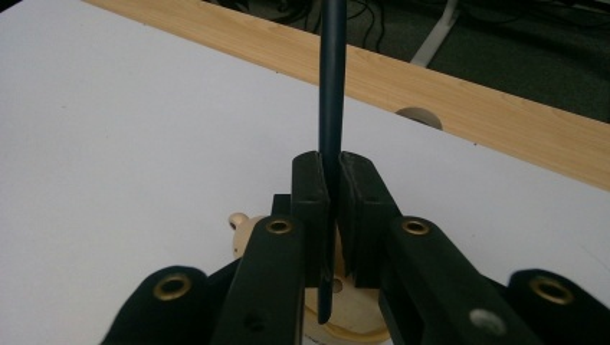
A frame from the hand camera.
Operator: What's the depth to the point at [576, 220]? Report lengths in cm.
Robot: ~22.6 centimetres
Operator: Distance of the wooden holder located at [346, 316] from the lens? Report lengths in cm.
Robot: ~11.2 centimetres
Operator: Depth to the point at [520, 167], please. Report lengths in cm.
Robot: ~25.2 centimetres
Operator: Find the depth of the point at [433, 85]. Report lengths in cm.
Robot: ~33.7 centimetres
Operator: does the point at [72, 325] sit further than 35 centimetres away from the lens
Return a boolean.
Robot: False
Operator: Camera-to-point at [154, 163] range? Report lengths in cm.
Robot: ~27.3 centimetres
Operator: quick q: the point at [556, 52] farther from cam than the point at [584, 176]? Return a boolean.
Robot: True
